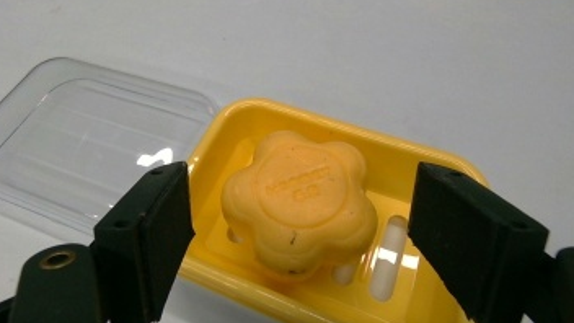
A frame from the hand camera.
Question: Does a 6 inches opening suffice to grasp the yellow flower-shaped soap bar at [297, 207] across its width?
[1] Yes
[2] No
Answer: 1

